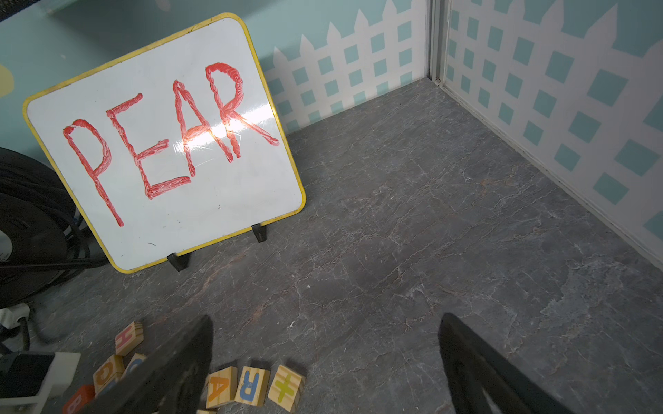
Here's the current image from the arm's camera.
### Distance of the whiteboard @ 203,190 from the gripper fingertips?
34.3 cm

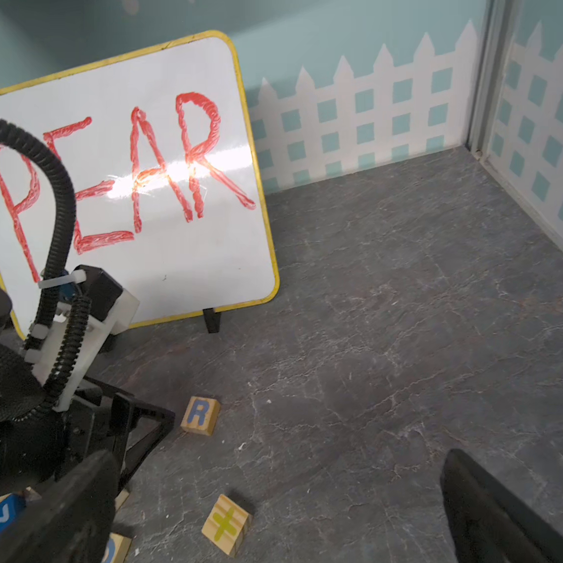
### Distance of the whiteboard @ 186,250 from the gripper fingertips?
34.1 cm

